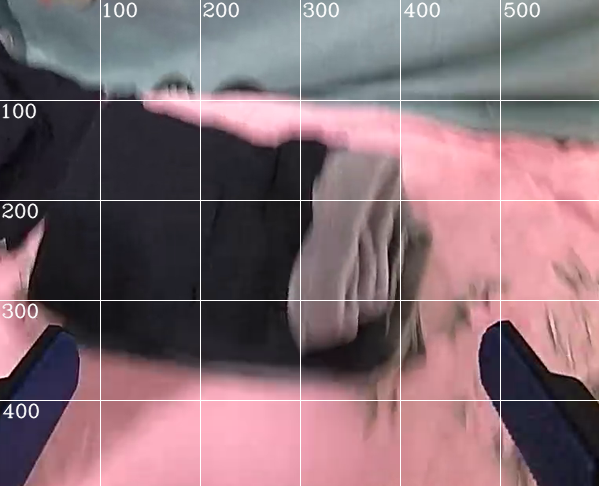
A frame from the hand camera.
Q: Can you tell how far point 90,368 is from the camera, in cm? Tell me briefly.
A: Depth: 32.8 centimeters.
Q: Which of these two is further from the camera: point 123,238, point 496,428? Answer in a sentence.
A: Point 123,238 lies farther out.
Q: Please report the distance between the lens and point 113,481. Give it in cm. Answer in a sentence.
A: I'd say 27.7 centimeters.
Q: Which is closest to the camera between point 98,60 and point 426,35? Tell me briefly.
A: Closer: point 426,35
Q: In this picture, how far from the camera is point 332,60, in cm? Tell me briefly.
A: Roughly 39.9 centimeters.
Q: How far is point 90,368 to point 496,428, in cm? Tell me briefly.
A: Roughly 28.0 centimeters.
